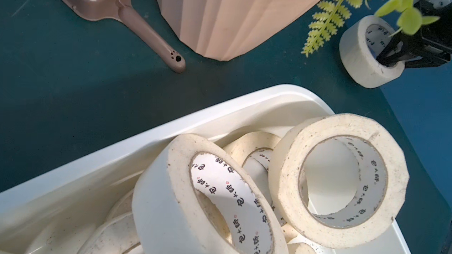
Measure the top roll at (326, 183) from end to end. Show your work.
True span ≈ 12.1 cm
Endpoints: (271, 193), (407, 169)
Apparent span = √((407 - 271)² + (193 - 169)²) = 138 px
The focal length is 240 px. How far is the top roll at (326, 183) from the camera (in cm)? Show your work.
Distance from the camera = focal length · true span / apparent span = 240 · 12.1 / 138 = 21.0 cm
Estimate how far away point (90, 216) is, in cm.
19.8
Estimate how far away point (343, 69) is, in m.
0.435
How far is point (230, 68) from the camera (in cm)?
31.7
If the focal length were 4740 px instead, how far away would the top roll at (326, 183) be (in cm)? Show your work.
Distance from the camera = focal length · true span / apparent span = 4740 · 12.1 / 138 = 415.6 cm
